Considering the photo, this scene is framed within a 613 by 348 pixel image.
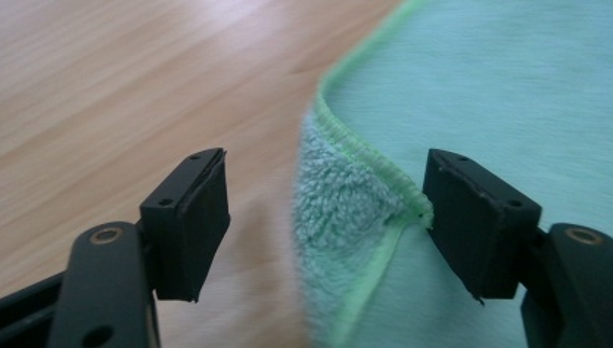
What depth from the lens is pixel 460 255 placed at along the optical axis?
0.082 m

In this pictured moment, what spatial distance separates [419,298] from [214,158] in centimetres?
7.6

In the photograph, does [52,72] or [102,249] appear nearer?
[102,249]

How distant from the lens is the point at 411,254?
94 millimetres

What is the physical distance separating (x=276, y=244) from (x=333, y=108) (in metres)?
0.060

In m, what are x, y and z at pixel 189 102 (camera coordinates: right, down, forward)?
(-0.053, -0.032, 0.144)

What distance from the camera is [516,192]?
74 millimetres

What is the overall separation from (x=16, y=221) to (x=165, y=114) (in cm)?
7.4

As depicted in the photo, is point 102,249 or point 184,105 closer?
point 102,249

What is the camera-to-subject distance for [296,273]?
0.358ft

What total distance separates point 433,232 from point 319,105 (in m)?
0.067

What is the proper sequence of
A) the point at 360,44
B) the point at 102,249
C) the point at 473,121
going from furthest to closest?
the point at 360,44 > the point at 473,121 > the point at 102,249

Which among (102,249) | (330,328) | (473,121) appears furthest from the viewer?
(473,121)

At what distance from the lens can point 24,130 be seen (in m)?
0.148

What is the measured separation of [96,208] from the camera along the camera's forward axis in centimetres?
12.7

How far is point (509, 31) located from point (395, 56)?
0.051 m

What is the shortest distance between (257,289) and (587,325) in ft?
0.281

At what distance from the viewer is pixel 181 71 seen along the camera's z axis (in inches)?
5.97

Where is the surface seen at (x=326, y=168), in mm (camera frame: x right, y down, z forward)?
(6, -2, 104)

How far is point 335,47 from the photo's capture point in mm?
147

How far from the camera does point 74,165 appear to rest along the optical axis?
0.137 metres

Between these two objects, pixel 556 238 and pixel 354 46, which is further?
pixel 354 46

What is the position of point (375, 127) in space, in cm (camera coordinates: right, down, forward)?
(2.7, -1.9, 12.8)
